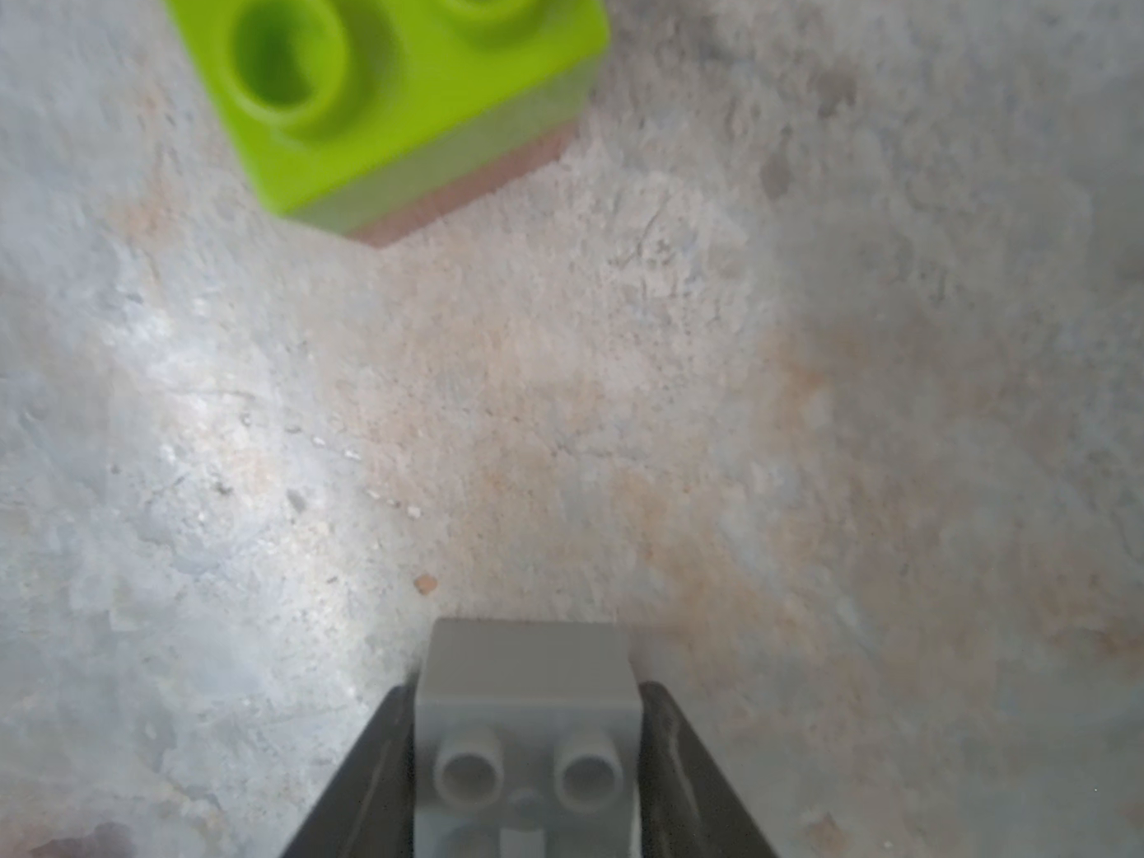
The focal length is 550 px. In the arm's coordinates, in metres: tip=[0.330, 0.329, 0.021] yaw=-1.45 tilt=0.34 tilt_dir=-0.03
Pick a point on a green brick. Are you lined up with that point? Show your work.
Green brick: pixel (371, 39)
Spot straight below the gripper: (525, 710)
Error right in the picture ≈ -0.015 m
Error up in the picture ≈ 0.083 m
Picture right, in the arm's axes = (cos(yaw), sin(yaw)) = (cos(-1.45), sin(-1.45)) = (0.121, -0.993)
Picture up, in the arm's axes = (-sin(yaw), cos(yaw)) = (0.993, 0.121)
Move = error right · picture right + error up · picture up = -0.015 · (0.121, -0.993) + 0.083 · (0.993, 0.121) = (0.081, 0.025) m
New position = tip + move = (0.330, 0.329) + (0.081, 0.025) = (0.411, 0.354) m
Length of the move = √(0.081² + 0.025²) = 0.085 m
Lined up (within 0.02 m)? 0.085 ≥ 0.02, so no
